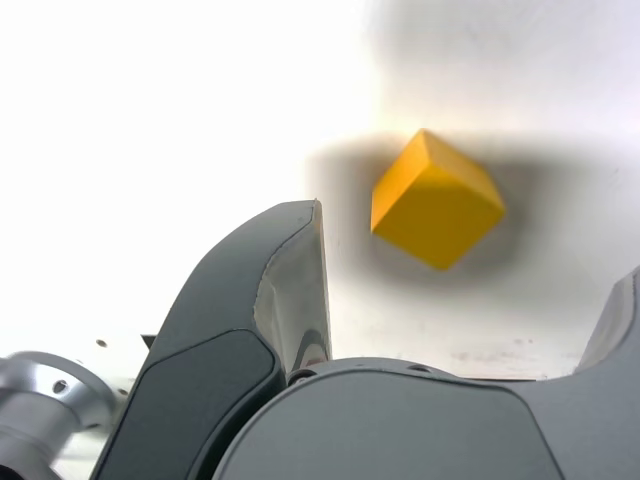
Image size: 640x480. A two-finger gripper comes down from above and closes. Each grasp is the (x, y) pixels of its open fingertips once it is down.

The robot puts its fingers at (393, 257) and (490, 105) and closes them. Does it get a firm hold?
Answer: Yes

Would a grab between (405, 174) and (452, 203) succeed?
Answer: No

